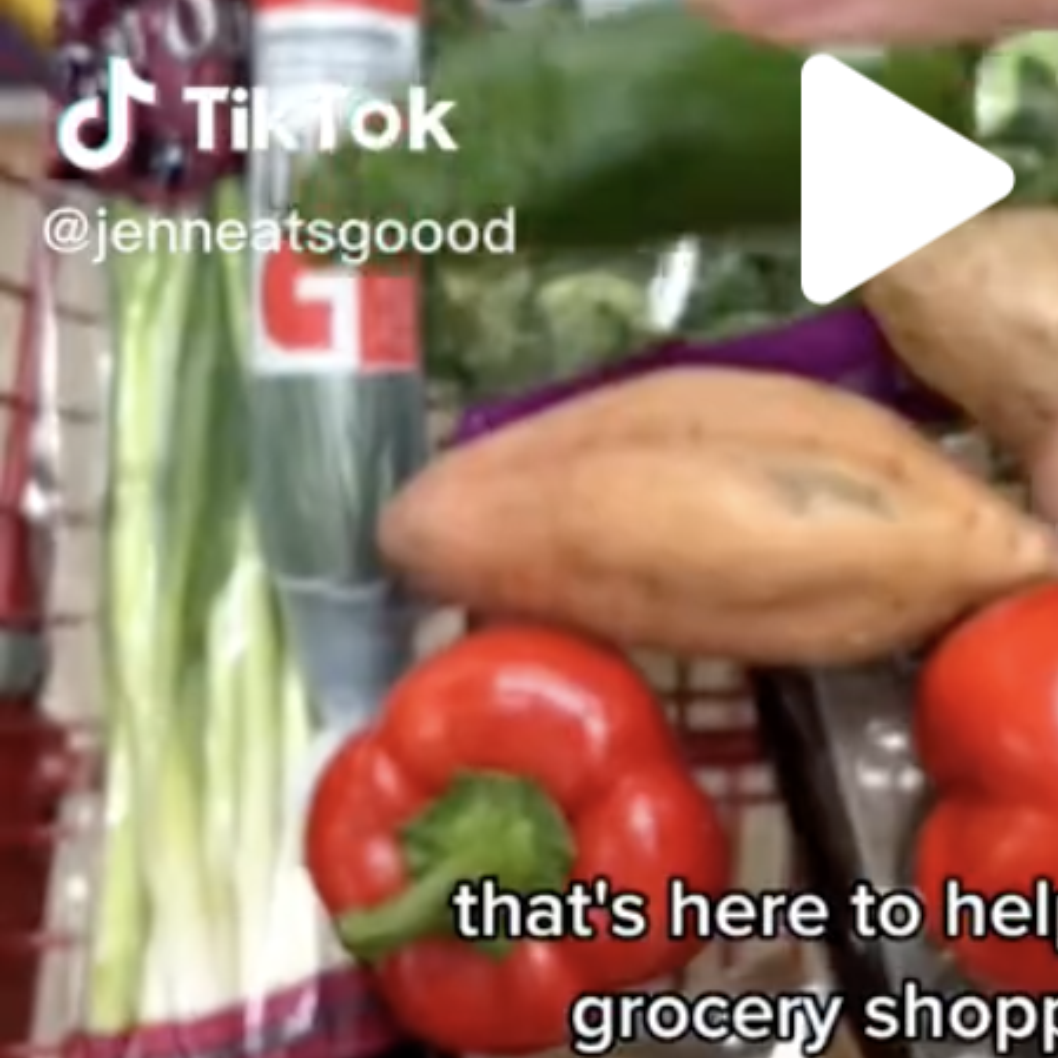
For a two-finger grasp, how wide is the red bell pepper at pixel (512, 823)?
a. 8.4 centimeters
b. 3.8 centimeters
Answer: a
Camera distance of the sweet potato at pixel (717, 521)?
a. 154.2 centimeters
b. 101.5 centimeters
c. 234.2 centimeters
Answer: b
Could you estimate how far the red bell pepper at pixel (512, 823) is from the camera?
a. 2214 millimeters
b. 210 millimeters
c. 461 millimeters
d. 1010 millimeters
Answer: d
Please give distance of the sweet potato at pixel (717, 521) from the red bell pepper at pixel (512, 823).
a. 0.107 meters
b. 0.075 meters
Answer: b
